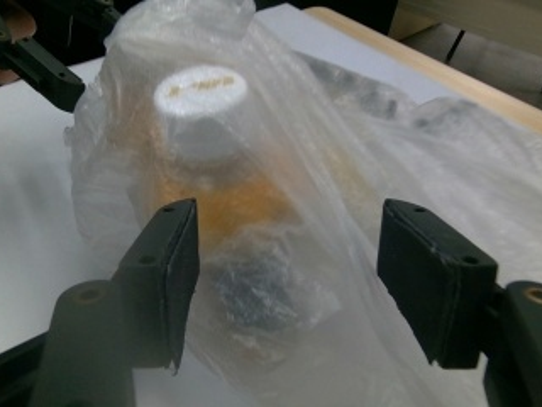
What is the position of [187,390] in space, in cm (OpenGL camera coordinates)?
(-4.8, -10.8, -21.0)

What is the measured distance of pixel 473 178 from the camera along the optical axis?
0.311 metres

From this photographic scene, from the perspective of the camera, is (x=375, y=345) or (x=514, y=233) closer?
(x=375, y=345)

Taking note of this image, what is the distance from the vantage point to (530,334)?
0.056 meters

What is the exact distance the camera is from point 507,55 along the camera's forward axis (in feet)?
5.814

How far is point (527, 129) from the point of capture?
13.77 inches

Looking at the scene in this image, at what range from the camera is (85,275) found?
0.268 meters

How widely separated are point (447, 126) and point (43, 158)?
401 mm

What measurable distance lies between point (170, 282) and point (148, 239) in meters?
0.012

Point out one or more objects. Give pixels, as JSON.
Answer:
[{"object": "bag", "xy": [305, 170]}, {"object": "white cap", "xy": [200, 102]}]

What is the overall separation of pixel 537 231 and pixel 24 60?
1.172 ft

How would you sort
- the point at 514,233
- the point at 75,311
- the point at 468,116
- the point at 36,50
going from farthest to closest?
the point at 468,116 > the point at 514,233 > the point at 36,50 > the point at 75,311

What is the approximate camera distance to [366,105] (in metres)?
0.378

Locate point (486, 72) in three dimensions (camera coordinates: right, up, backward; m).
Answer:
(0.976, 0.595, -1.695)

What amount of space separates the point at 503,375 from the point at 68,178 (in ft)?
1.196

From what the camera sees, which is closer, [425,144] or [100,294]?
[100,294]

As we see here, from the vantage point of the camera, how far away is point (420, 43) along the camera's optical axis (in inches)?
73.87

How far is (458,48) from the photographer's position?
1846 mm
